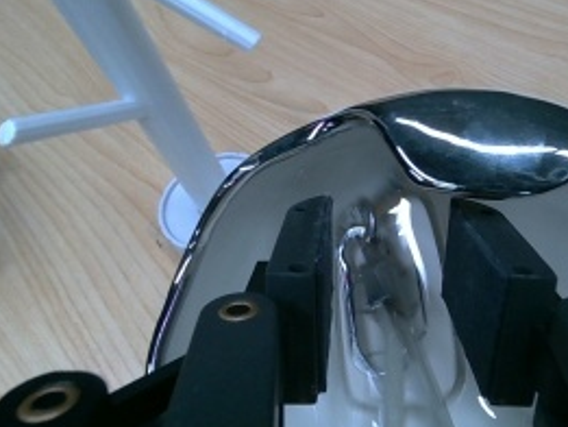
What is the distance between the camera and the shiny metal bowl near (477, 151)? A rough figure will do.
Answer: The shiny metal bowl near (477, 151) appears at a camera distance of 0.09 metres.
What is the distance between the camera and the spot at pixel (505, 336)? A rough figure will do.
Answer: The spot at pixel (505, 336) appears at a camera distance of 0.07 metres.
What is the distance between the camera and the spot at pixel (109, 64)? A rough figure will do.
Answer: The spot at pixel (109, 64) appears at a camera distance of 0.16 metres.
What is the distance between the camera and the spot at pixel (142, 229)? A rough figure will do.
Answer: The spot at pixel (142, 229) appears at a camera distance of 0.26 metres.
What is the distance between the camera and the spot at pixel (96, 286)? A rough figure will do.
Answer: The spot at pixel (96, 286) appears at a camera distance of 0.24 metres.
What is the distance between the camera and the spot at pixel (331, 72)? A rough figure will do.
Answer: The spot at pixel (331, 72) appears at a camera distance of 0.28 metres.
